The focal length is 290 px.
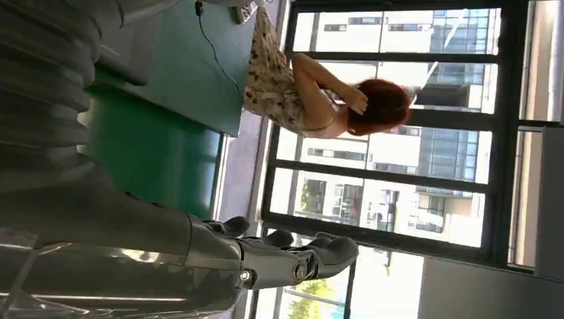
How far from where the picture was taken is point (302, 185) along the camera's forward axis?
8.646 feet

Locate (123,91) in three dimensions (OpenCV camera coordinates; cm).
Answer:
(-22.6, -10.0, 40.6)

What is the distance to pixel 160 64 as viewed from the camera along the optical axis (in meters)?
0.451

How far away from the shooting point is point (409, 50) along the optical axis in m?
2.458

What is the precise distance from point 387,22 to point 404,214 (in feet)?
5.544

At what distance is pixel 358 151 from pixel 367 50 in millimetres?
918

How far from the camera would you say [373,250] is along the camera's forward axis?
228.1 cm

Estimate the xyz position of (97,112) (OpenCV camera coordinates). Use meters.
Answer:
(-0.260, -0.069, 0.401)

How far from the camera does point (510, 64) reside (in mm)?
2165

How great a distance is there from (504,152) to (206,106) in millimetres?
2346

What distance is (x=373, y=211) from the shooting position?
7.833 ft

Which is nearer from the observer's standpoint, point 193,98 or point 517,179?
point 193,98

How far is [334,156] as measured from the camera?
256.7 cm

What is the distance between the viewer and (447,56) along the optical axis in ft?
7.682

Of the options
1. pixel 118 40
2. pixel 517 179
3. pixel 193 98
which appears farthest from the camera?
pixel 517 179

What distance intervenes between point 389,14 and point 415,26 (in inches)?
10.35

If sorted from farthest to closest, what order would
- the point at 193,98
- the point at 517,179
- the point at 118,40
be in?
the point at 517,179
the point at 193,98
the point at 118,40

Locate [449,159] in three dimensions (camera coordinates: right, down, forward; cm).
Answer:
(130.7, -1.4, 224.3)

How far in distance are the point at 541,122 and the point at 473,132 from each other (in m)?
0.407

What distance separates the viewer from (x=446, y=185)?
2.221 metres

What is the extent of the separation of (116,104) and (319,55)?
2542mm

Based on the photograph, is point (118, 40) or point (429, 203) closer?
point (118, 40)

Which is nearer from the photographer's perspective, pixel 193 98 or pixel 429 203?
pixel 193 98
